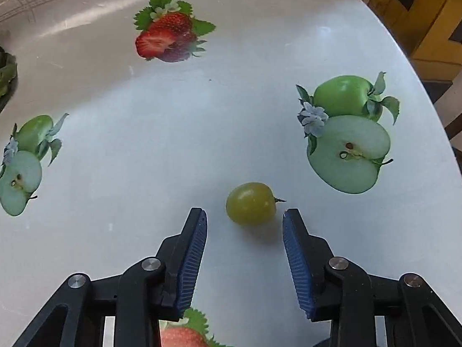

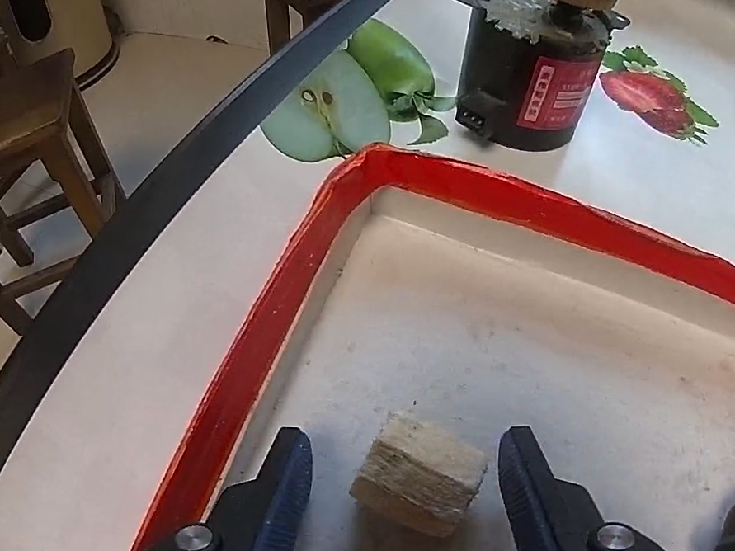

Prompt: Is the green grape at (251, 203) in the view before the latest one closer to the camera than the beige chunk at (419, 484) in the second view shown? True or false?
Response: false

